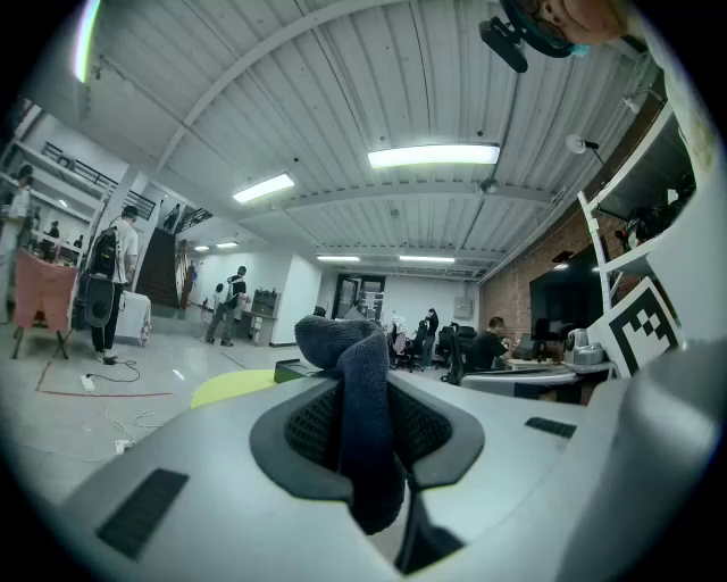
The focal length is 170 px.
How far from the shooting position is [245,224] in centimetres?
370.1

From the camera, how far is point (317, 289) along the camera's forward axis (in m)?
5.371

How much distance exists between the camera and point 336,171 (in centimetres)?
213.9

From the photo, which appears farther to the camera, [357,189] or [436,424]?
[357,189]

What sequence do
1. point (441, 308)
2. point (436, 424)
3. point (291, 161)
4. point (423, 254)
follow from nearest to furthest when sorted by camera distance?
point (436, 424), point (291, 161), point (423, 254), point (441, 308)

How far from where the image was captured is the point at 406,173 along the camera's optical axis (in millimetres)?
2025

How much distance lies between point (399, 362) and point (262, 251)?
4892 mm

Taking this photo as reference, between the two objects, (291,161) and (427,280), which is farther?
(427,280)

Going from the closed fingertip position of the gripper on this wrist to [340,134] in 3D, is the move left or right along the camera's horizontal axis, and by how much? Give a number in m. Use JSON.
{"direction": "left", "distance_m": 0.239}

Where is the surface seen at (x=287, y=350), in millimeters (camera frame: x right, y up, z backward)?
(-1732, -1500, -3810)

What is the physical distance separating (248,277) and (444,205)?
5192 mm

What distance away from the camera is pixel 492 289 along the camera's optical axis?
3.928m

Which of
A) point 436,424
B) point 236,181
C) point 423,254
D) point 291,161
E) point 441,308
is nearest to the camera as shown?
point 436,424

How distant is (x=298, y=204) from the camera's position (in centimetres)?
275.8

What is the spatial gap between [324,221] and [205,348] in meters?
3.451

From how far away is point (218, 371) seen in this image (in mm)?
1817

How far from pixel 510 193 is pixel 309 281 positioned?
490.6 centimetres

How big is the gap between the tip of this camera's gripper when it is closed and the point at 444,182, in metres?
2.663

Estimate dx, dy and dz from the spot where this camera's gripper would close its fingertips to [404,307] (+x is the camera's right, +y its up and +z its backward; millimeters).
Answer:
(1334, -537, -4989)

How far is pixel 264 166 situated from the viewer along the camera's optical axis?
80.93 inches

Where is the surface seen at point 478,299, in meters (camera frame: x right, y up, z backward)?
(3.724, -0.364, -4.810)

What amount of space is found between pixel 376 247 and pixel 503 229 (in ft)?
9.551

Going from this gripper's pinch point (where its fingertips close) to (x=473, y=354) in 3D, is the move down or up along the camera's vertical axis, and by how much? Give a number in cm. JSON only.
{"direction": "down", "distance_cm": 79.3}

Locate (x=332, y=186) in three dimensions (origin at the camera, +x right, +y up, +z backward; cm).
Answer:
(-44.3, 158.8, -246.5)

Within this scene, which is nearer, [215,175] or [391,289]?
[215,175]

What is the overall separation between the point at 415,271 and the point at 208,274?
7.201 m

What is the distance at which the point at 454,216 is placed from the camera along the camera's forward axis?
2719mm
